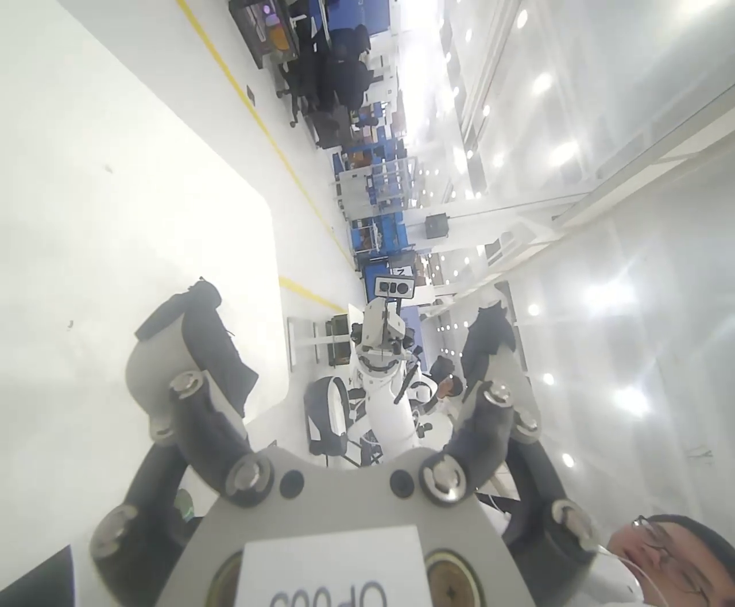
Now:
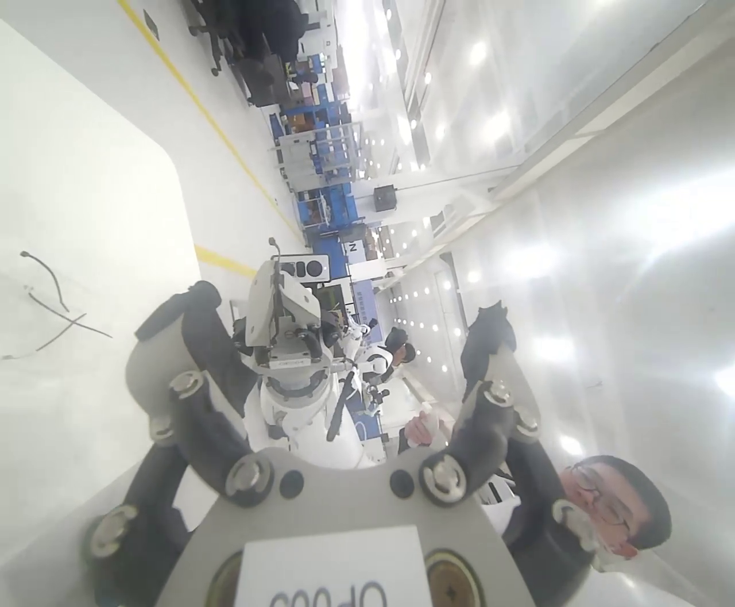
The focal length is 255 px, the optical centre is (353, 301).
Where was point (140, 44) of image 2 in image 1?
[241, 110]
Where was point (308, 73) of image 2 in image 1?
[369, 117]
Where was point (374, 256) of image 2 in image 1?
[423, 282]
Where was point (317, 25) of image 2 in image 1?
[380, 78]
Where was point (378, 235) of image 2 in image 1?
[428, 262]
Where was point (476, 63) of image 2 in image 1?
[539, 92]
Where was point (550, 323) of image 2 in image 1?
[632, 369]
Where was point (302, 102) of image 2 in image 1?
[362, 141]
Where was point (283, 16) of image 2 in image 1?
[352, 75]
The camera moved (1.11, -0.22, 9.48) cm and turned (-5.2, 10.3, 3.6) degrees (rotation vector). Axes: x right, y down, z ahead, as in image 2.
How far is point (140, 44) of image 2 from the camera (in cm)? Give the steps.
In image 1: (241, 110)
Lens distortion: small
Corrected for the turn = (241, 110) rotated by (5.2, -10.3, -3.6) degrees = (153, 56)
Disparity in x = 153 - 140 = 13 px
Pixels from centre = 153 - 353 = -200 px
Depth = (focal length * move right - pixels from centre * move ahead) / disparity = (255 * 1.11 - (-200) * 9.48) / 13 = (283.05 - (-1896)) / 13 = 2179.05 / 13 = 167.6 cm
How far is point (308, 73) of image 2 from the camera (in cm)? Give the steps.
In image 1: (369, 117)
Lens distortion: small
Corrected for the turn = (369, 117) rotated by (5.2, -10.3, -3.6) degrees = (309, 78)
Disparity in y = 78 - 73 = 5 px, too small to triangulate
Depth: about 388.2 cm
